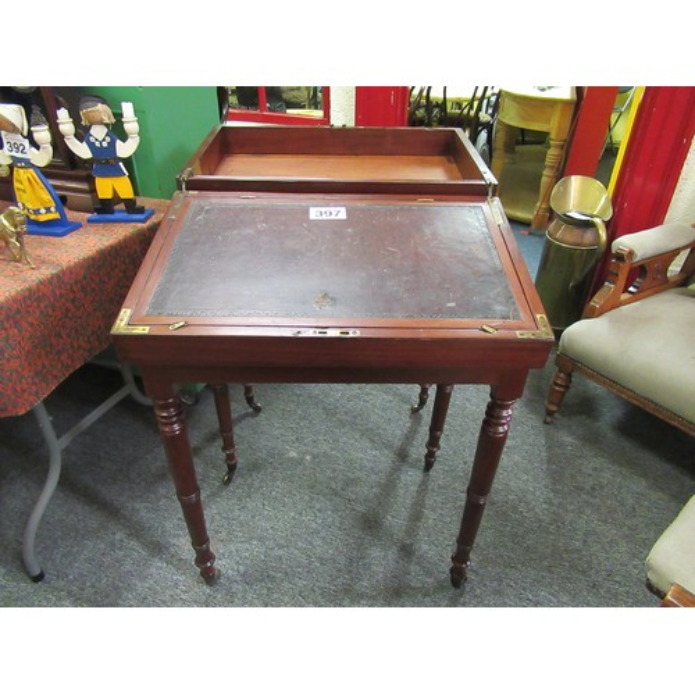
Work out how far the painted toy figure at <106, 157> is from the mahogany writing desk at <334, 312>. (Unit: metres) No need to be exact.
approximately 0.61 m
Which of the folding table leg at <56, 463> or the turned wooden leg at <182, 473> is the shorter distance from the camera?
the turned wooden leg
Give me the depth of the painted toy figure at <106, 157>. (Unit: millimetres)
approximately 1328 mm
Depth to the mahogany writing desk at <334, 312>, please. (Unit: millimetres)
approximately 1033 mm
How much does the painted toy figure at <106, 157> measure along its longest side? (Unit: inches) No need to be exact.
approximately 10 in
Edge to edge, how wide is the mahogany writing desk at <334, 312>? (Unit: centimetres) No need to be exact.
approximately 62 cm
